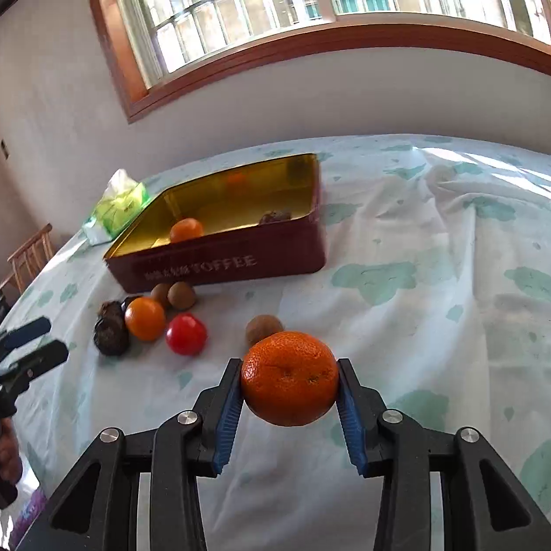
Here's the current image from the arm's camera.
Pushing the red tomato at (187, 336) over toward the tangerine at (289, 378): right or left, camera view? right
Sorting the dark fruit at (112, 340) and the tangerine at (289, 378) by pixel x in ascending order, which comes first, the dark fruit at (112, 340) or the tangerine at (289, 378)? the dark fruit
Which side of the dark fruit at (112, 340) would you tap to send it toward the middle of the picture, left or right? left
